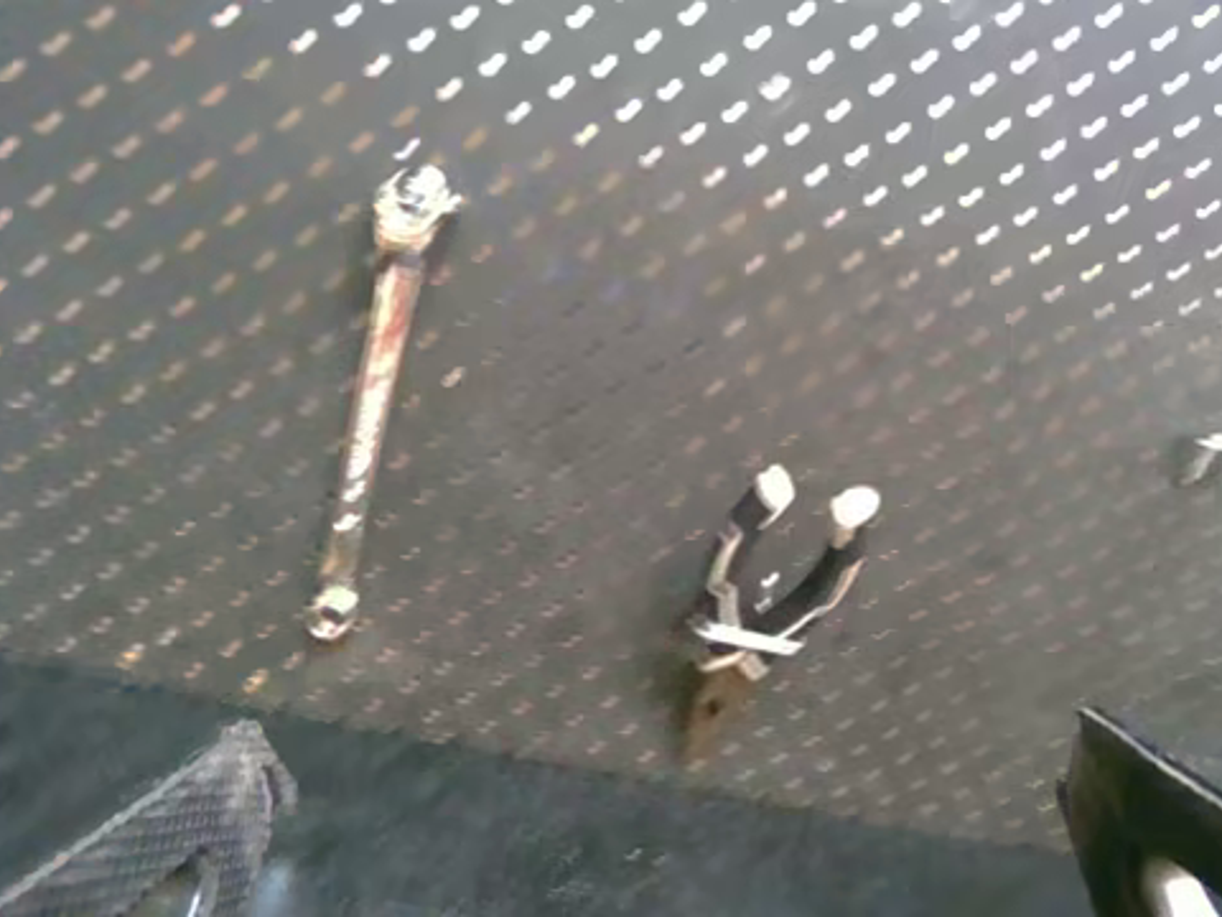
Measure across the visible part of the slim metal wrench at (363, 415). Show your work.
Physical span ~ 19.7 cm
Edges: (309, 629), (426, 167)
Apparent span = sqrt((426 - 309)**2 + (629 - 167)**2) = 477 px
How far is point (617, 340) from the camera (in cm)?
32.9
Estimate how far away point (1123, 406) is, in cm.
35.7
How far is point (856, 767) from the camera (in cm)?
41.1
